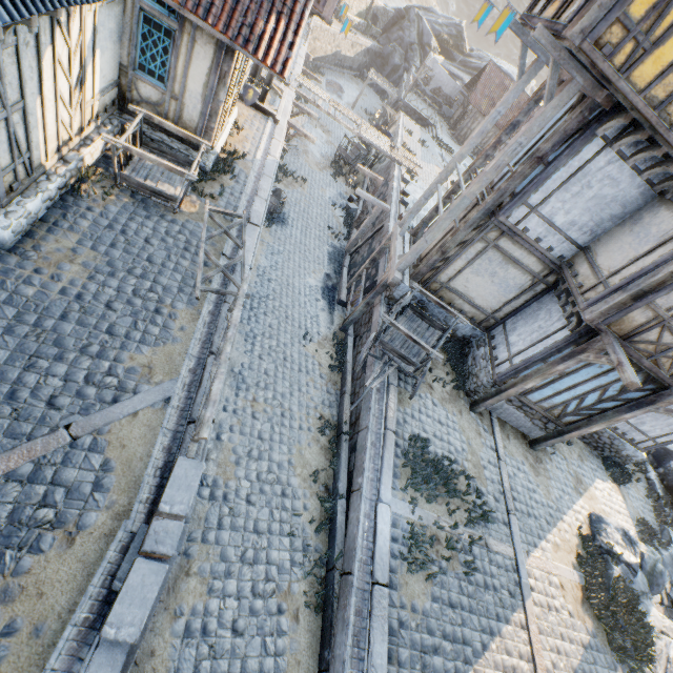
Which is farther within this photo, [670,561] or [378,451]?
[670,561]

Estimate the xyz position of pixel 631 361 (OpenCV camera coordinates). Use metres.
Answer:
(7.33, 0.61, 8.37)

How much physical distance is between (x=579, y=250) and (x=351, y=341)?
7.20m

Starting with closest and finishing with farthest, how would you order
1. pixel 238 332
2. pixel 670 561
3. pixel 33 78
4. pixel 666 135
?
pixel 33 78
pixel 666 135
pixel 238 332
pixel 670 561

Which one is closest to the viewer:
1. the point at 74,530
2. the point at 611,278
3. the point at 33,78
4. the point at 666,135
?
the point at 74,530

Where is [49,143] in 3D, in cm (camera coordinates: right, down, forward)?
(-558, -375, 655)

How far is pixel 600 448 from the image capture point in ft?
42.3

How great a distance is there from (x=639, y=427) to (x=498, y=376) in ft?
22.1

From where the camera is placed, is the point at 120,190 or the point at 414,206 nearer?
the point at 120,190

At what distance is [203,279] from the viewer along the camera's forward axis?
7.62 meters

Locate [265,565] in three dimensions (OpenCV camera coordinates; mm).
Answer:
(-1315, 4237, 6234)

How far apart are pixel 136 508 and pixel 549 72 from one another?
1072 centimetres

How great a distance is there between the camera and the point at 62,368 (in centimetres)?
534

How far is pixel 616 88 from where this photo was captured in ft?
20.1

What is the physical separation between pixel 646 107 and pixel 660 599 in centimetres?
1314

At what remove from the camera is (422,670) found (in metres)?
5.66

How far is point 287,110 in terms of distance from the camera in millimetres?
15219

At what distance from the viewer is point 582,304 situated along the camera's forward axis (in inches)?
311

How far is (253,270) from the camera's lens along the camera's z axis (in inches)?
496

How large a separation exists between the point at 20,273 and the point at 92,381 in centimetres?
234

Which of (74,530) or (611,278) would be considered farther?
(611,278)

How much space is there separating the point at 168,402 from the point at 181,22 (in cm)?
832

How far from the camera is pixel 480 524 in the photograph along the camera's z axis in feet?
26.4
